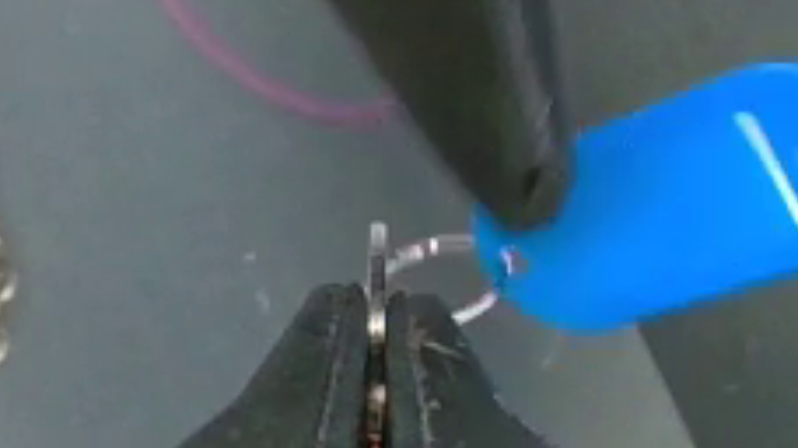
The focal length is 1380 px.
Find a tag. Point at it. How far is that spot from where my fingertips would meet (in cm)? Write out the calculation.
Where the fingertips would meet: pixel (375, 315), depth ≈ 14.9 cm
Tag: pixel (708, 204), depth ≈ 14.3 cm
Forward = object depth - fingertip depth = 14.3 - 14.9 = -0.6 cm
Right of the fingertips ≈ 3.5 cm
Down from the fingertips ≈ -1.2 cm
Distance = √(forward² + right² + down²) = √((-0.6)² + 3.5² + (-1.2)²) = 3.7 cm
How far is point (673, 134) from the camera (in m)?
0.145
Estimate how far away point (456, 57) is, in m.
0.136
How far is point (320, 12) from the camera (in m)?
0.579
